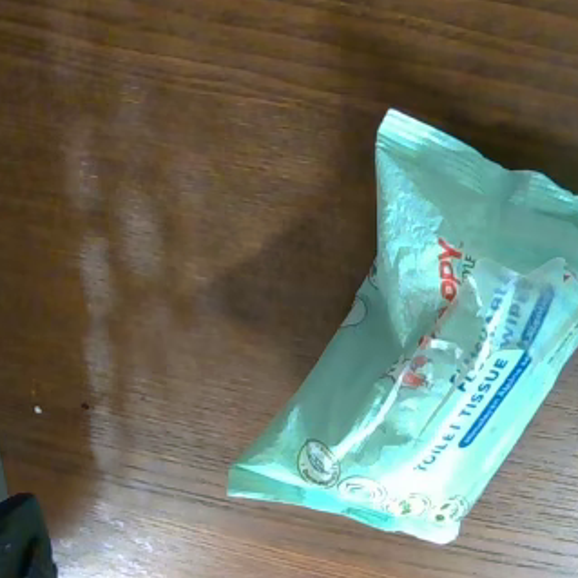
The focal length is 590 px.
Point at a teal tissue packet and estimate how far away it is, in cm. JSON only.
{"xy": [511, 258], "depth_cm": 14.5}
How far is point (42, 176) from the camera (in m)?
0.193
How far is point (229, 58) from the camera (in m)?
0.167
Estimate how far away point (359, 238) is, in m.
0.184
